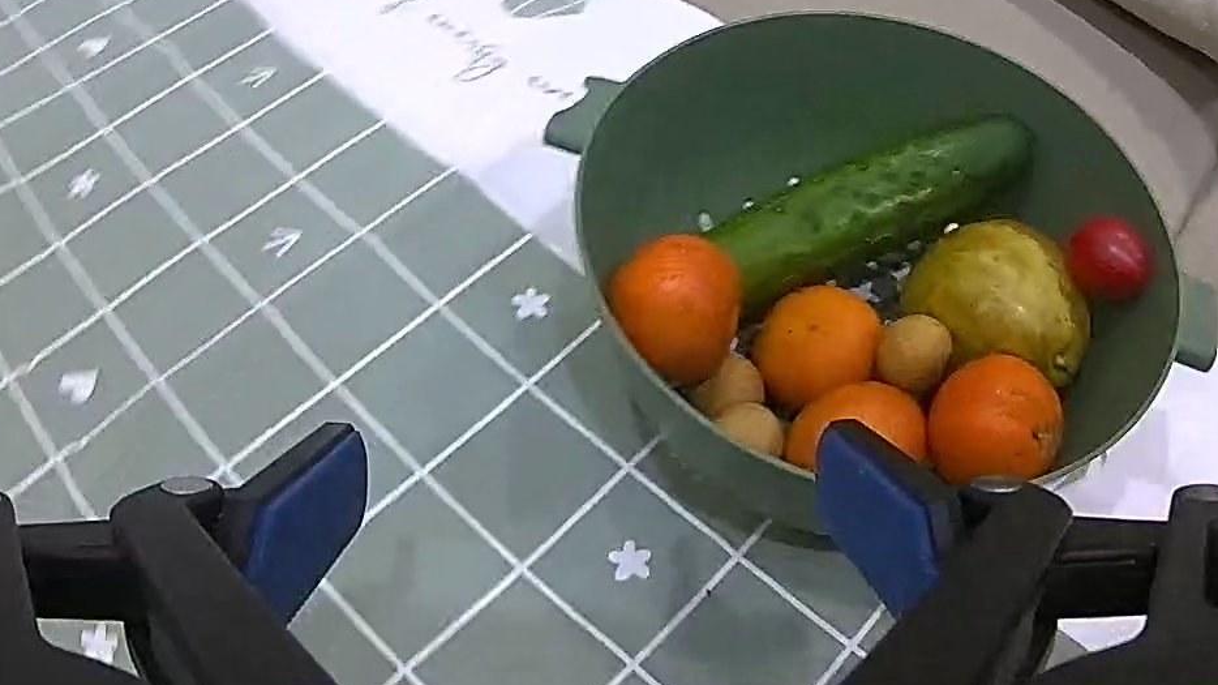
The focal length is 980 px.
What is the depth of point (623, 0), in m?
0.482
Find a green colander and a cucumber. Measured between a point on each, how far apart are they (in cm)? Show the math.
Green colander: at (754, 105), depth ≈ 35.7 cm
Cucumber: at (848, 215), depth ≈ 32.3 cm
Offset across the image ≈ 4.9 cm
Depth offset = 35.7 − 32.3 = 3.4 cm
Distance = √(offset across the image² + depth offset²) = √(4.9² + 3.4²) = 6.0 cm
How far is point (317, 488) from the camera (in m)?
0.118
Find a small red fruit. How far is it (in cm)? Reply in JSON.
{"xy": [1109, 257], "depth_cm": 28.4}
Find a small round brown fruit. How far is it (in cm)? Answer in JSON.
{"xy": [913, 351], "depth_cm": 29.2}
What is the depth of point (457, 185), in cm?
39.8
